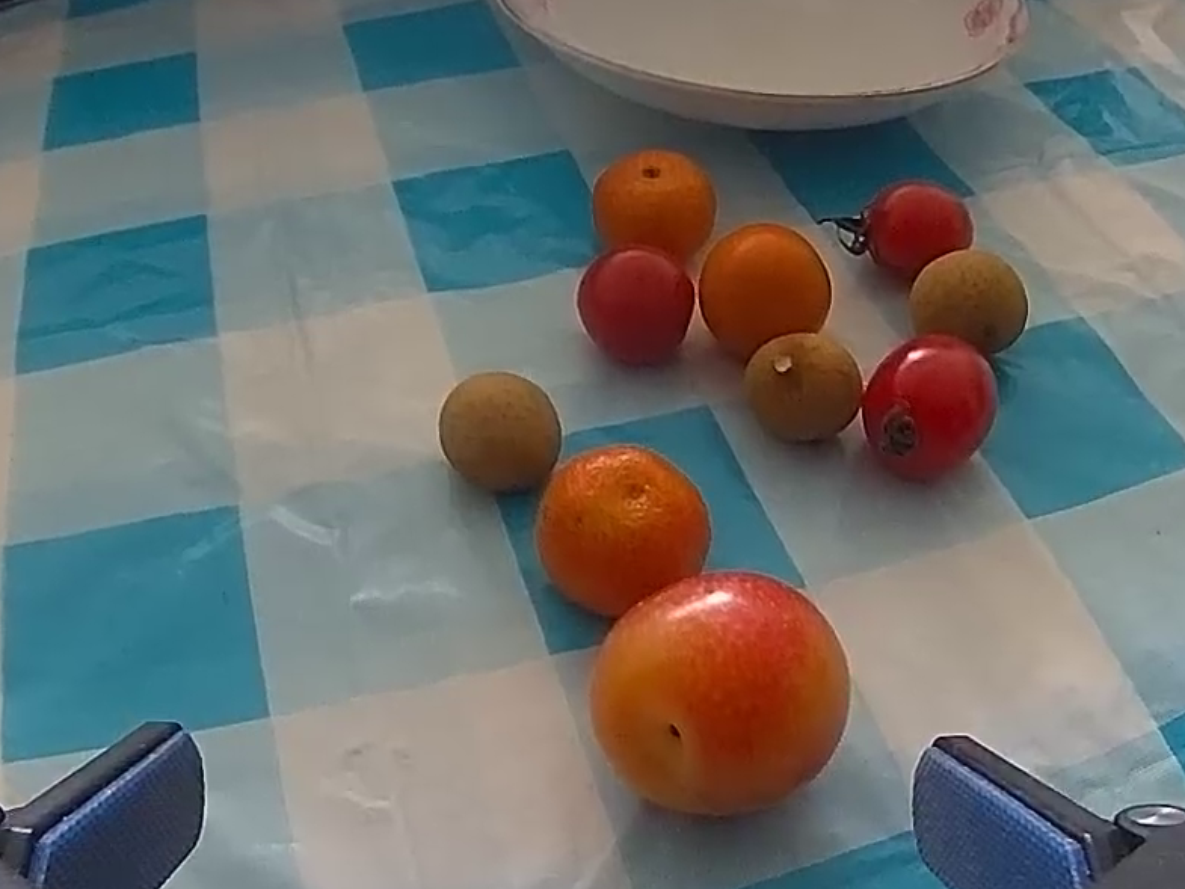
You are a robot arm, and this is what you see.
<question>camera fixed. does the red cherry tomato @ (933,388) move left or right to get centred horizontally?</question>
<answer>left</answer>
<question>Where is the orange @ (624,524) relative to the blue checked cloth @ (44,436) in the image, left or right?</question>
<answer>right</answer>
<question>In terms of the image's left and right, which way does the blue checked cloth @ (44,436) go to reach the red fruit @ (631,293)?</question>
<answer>right</answer>
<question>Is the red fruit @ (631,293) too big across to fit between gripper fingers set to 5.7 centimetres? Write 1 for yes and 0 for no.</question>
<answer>0</answer>
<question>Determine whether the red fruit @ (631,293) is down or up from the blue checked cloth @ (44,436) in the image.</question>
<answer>up</answer>
